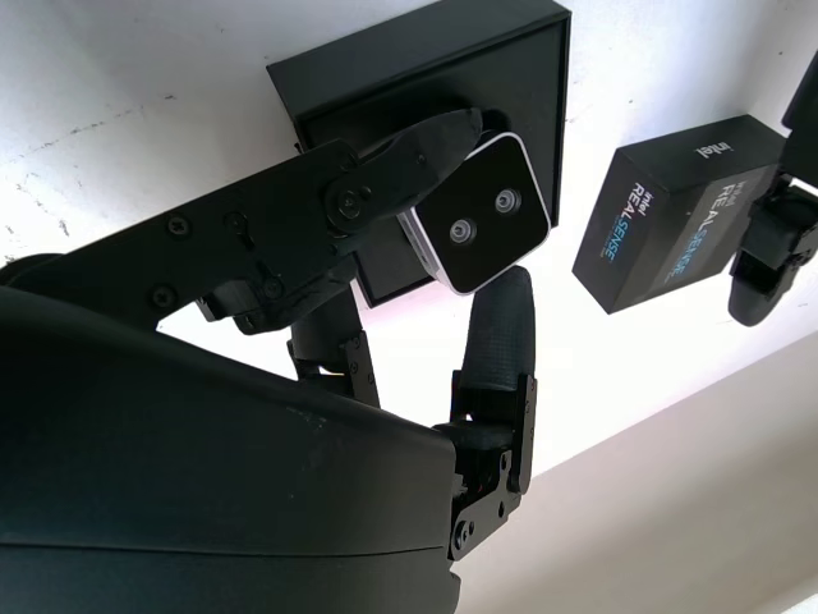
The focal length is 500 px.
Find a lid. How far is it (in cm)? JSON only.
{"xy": [675, 229], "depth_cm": 24.3}
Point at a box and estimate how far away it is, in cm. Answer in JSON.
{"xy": [513, 64], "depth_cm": 14.5}
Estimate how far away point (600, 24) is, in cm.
18.8
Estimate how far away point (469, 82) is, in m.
0.144
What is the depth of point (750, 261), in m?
0.230
